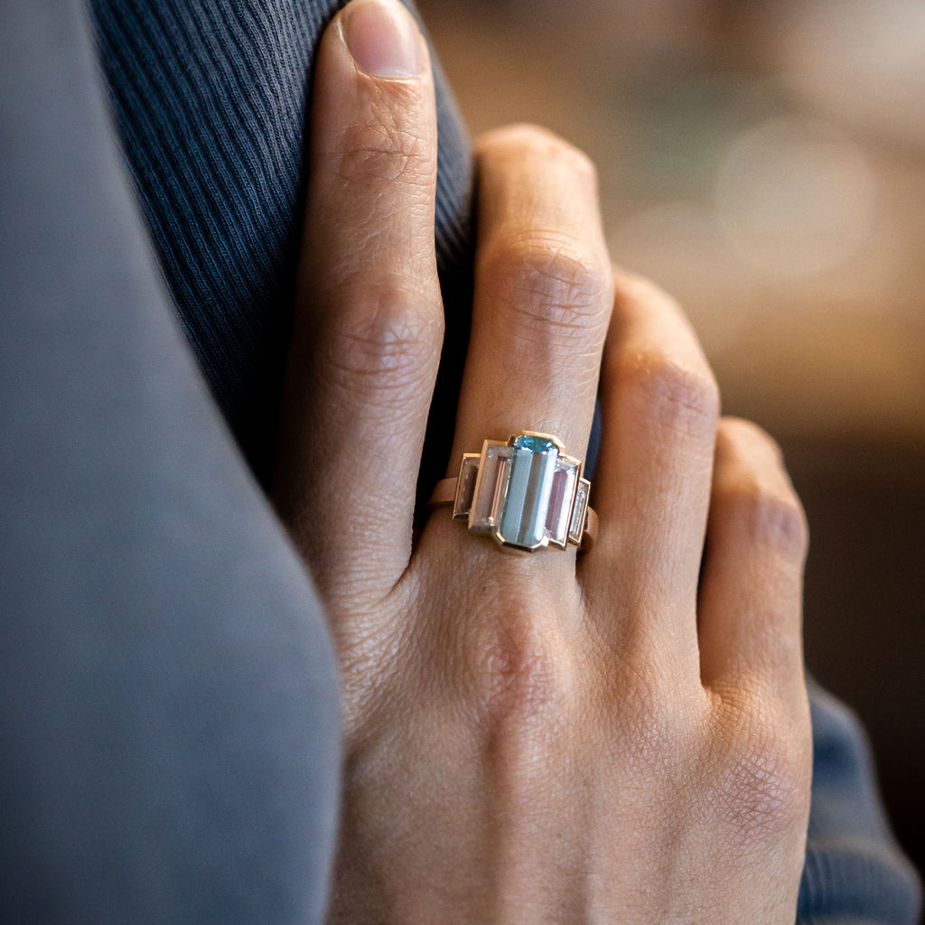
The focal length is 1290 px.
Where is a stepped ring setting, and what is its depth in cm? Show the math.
Position in the image: (523, 495)
Edges: (437, 482), (596, 515)
Size in pixels = √((596 - 437)² + (515 - 482)²) = 162 px
Real size ≈ 2.1 cm
Distance = focal length · real size / size in pixels = 1290 · 2.1 / 162 = 16.7 cm
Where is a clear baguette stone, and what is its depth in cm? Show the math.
Position in the image: (489, 485)
Edges: (478, 530), (498, 443)
Size in pixels = √((498 - 478)² + (530 - 443)²) = 89 px
Real size ≈ 1.1 cm
Distance = focal length · real size / size in pixels = 1290 · 1.1 / 89 = 15.9 cm
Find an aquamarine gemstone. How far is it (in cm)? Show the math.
Position in the image: (527, 491)
Edges: (518, 546), (537, 436)
Size in pixels = √((537 - 518)² + (546 - 436)²) = 112 px
Real size ≈ 1.4 cm
Distance = focal length · real size / size in pixels = 1290 · 1.4 / 112 = 16.1 cm
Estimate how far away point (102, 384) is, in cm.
11.5
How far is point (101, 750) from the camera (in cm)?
11.7
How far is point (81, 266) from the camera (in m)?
0.114
